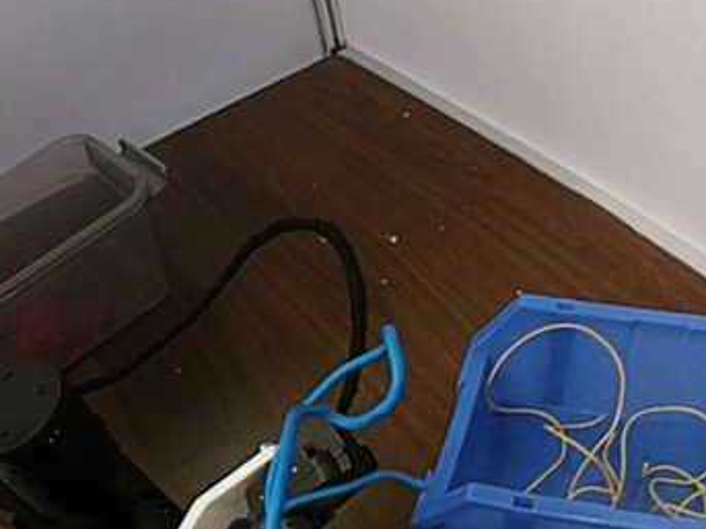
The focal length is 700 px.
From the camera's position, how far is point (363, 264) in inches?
25.91

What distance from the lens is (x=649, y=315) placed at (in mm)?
426

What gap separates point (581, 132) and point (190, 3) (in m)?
0.53

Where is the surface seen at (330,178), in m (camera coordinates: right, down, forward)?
(-0.025, -0.095, 0.761)

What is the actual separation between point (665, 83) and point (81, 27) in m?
0.67

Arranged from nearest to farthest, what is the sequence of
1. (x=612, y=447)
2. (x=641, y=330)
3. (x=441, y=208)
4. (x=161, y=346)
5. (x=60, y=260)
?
(x=641, y=330), (x=612, y=447), (x=60, y=260), (x=161, y=346), (x=441, y=208)

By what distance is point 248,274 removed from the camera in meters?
0.67

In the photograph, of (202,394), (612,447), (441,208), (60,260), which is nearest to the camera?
(612,447)

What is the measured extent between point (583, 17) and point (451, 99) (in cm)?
27.3

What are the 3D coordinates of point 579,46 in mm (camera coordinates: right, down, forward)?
(218, -198, 615)

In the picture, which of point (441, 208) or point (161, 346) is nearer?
point (161, 346)

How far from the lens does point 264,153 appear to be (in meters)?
0.81

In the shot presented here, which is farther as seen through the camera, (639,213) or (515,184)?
(515,184)

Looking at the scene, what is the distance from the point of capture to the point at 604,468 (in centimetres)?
44.0

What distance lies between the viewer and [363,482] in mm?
289

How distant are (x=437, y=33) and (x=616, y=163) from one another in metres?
0.28

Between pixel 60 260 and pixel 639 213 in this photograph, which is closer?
pixel 60 260

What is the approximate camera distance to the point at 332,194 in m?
0.74

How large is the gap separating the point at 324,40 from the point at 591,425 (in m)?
0.72

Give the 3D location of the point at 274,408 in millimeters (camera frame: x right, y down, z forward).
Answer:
(-61, 117, 556)

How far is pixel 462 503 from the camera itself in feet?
1.21

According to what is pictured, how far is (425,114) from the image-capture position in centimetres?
82.2

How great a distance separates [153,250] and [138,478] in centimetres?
31.3
